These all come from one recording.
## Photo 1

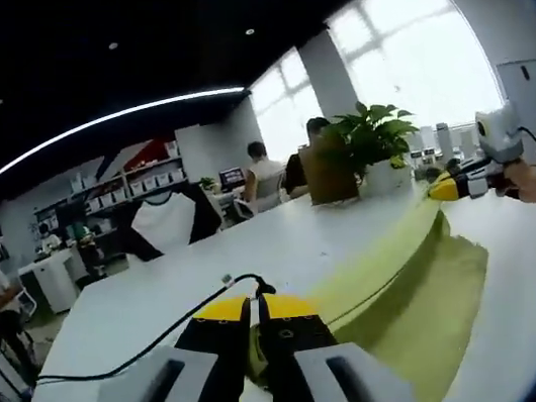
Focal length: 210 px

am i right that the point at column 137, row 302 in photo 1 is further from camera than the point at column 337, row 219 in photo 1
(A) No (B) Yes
A
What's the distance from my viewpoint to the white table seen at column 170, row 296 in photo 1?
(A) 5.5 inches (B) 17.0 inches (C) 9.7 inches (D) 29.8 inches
B
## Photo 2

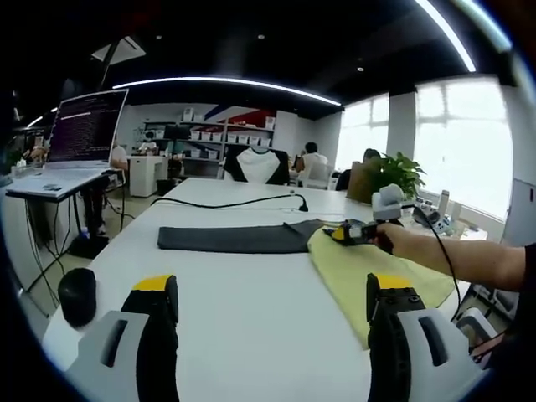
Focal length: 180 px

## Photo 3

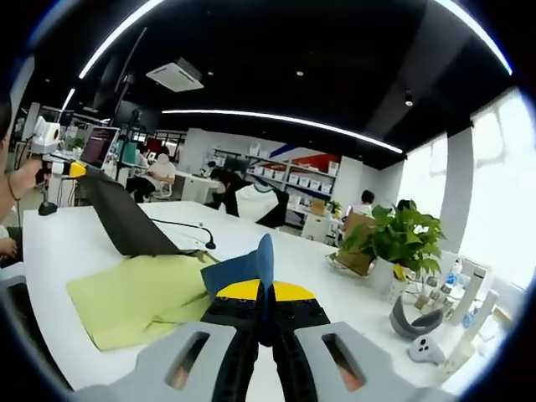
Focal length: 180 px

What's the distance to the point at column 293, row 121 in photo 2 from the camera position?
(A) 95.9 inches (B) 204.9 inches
B
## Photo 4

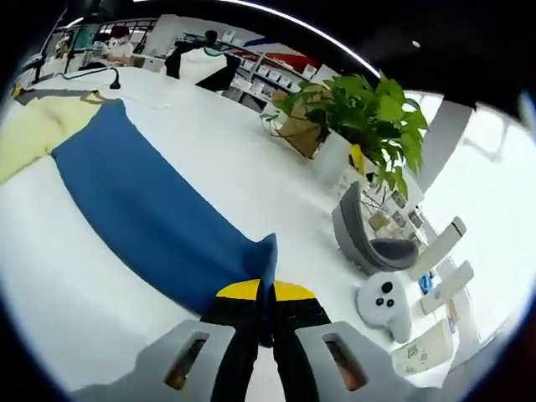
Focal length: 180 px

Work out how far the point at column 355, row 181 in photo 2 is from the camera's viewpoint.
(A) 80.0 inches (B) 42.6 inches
B
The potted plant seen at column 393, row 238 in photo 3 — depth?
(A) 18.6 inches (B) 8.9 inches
A
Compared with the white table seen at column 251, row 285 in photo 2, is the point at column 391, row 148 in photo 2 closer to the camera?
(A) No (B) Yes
A
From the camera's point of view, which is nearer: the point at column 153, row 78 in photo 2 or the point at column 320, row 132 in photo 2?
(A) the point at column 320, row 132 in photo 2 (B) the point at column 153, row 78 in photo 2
B
